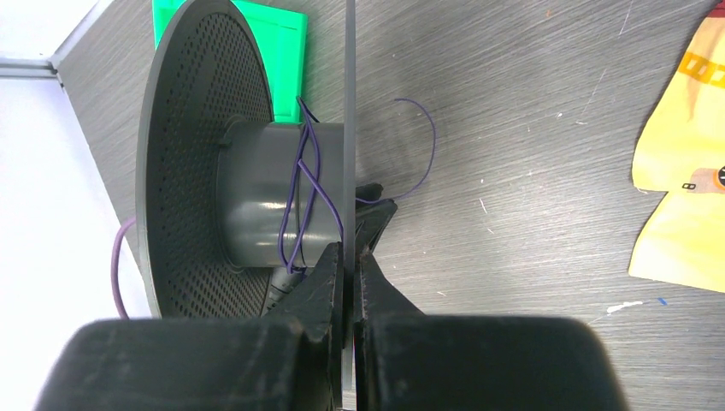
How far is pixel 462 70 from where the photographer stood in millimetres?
342

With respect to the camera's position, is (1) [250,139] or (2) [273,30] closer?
(1) [250,139]

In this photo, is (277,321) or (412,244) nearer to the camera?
(277,321)

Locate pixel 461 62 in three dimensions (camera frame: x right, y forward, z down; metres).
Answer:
(0.096, 0.340, -0.137)

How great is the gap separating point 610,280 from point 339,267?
0.32 metres

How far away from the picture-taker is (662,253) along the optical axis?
0.30m

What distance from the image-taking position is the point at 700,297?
29.6 cm

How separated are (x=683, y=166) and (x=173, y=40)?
0.34m

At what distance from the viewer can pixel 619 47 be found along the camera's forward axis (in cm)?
28.0

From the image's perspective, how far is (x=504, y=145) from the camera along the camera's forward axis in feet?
1.12

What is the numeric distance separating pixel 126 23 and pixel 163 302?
0.63m

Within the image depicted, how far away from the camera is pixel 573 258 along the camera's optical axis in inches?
13.26

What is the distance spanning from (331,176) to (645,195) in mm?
277

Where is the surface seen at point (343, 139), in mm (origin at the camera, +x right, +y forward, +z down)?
(-7, 174, -33)

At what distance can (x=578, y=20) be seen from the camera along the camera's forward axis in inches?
11.33

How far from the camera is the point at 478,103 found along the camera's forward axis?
34.3cm

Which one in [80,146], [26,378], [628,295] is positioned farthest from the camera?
[80,146]
